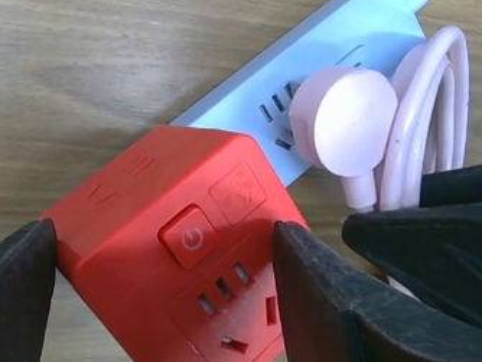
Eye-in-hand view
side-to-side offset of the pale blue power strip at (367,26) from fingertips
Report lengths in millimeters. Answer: 77 millimeters right
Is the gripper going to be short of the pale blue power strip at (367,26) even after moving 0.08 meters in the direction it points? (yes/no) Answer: yes
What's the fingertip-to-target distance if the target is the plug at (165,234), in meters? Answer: 0.014 meters
